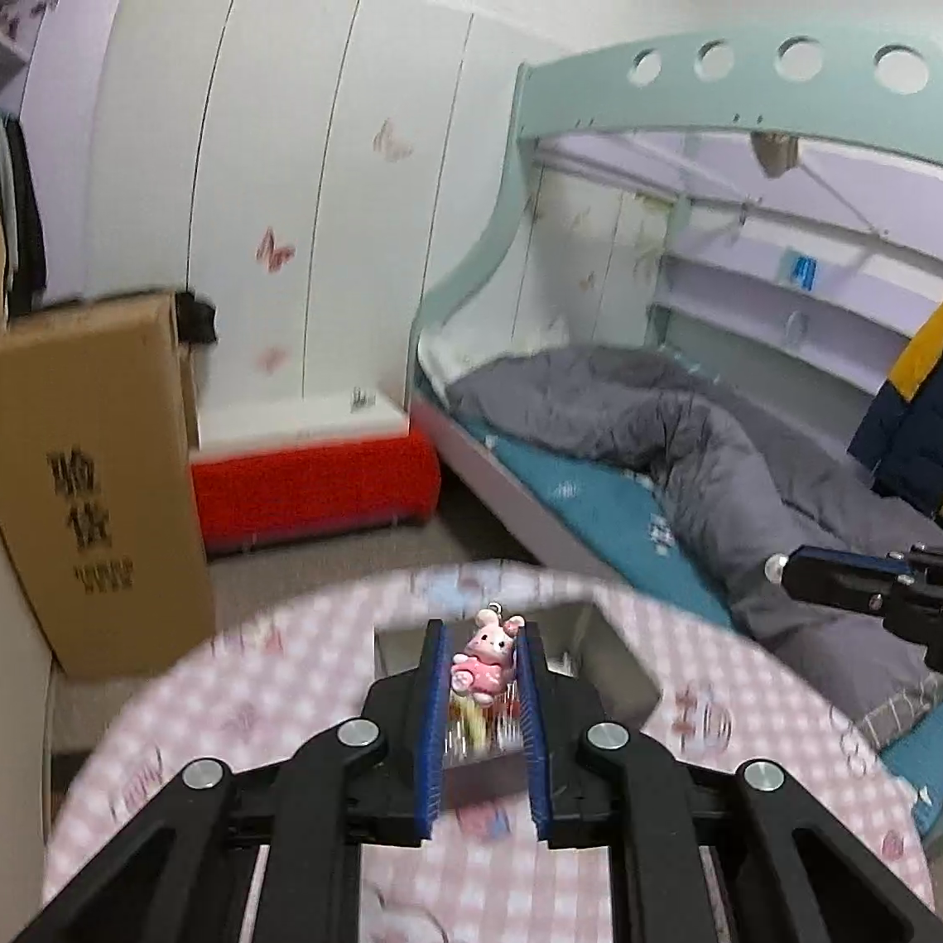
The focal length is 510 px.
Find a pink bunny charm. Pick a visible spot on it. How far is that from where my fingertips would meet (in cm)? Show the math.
Where the fingertips would meet: at (483, 644), depth: about 13.1 cm
Pink bunny charm: at (482, 674), depth: about 11.9 cm
Ahead = object depth - fingertip depth = 11.9 - 13.1 = -1.2 cm
Right of the fingertips: about 0.0 cm
Down from the fingertips: about 0.5 cm
Straight-line distance = sqrt(ahead^2 + right^2 + down^2) = sqrt((-1.2)^2 + 0.0^2 + 0.5^2) = 1.3 cm
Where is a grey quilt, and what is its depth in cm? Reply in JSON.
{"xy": [749, 488], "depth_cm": 91.1}
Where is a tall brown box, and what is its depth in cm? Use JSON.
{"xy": [73, 397], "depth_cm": 67.0}
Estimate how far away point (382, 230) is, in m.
1.45
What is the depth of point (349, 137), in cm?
122.1
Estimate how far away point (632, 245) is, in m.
1.90
